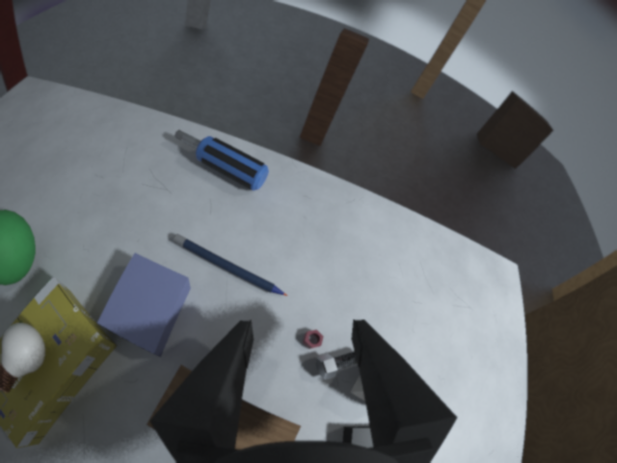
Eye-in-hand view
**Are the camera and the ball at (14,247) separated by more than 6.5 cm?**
yep

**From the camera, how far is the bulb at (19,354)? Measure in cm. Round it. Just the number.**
9

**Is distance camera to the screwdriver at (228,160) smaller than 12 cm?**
nope

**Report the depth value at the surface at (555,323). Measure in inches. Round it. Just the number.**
15

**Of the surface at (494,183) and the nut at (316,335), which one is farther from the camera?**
surface at (494,183)

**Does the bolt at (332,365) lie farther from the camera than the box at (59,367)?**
yep

